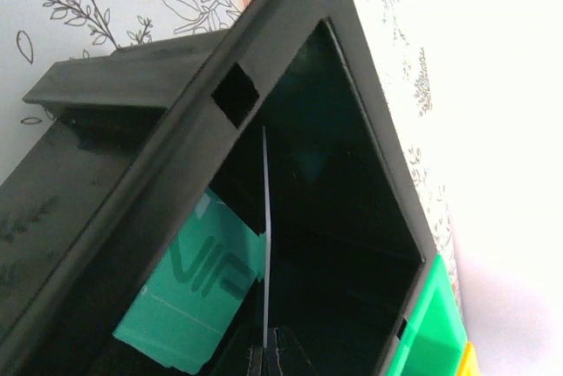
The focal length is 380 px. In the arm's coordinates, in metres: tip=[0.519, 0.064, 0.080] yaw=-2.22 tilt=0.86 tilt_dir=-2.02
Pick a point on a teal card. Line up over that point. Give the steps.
Teal card: at (178, 318)
Spot straight below the gripper: (158, 287)
Gap right in the image ~ 0.007 m
Gap up in the image ~ -0.016 m
Image right, in the arm's axes = (cos(yaw), sin(yaw)) = (cos(-2.22), sin(-2.22)) = (-0.605, -0.797)
Image up, in the arm's axes = (-sin(yaw), cos(yaw)) = (0.797, -0.605)
Move = gap right * image right + gap up * image up = 0.007 * (-0.605, -0.797) + (-0.016) * (0.797, -0.605) = (-0.017, 0.004) m
Target = tip + move = (0.519, 0.064) + (-0.017, 0.004) = (0.502, 0.068) m
Length of the move = sqrt((-0.017)**2 + 0.004**2) = 0.017 m
Already lined up (within 0.02 m)? 0.017 < 0.02, so yes
